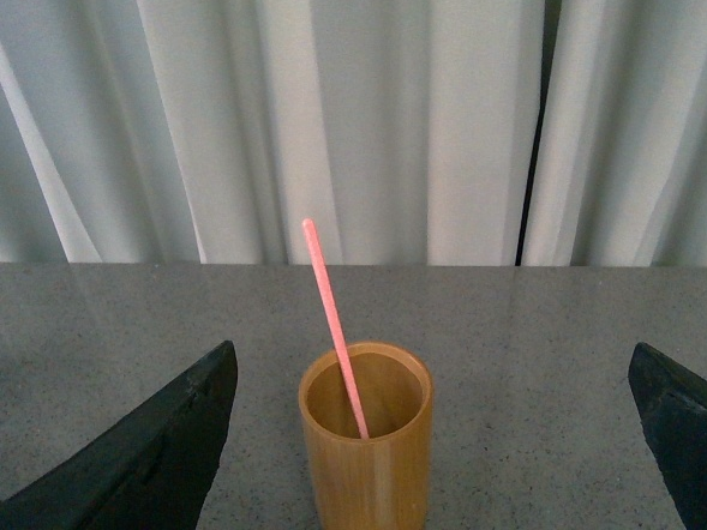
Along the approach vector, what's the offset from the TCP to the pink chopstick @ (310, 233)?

~19.1 centimetres

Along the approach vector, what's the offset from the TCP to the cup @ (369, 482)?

~9.2 centimetres

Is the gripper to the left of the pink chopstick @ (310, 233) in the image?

no

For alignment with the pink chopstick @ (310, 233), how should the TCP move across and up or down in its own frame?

5.6 centimetres left, 7.3 centimetres down

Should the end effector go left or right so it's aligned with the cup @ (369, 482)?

left

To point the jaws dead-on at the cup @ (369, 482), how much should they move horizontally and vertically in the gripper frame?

1.7 centimetres left, 18.1 centimetres down

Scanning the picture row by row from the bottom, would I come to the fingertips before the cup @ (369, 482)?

no

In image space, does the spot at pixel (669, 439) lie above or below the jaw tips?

below

